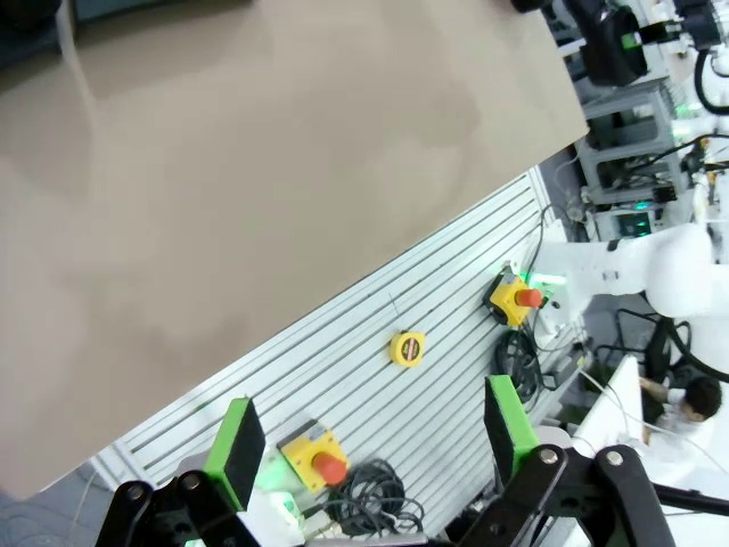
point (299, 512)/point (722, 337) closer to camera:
point (299, 512)
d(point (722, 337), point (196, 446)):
3989 mm
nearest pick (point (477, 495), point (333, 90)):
point (333, 90)
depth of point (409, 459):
723 mm
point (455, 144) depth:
584 mm
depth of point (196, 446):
519 mm
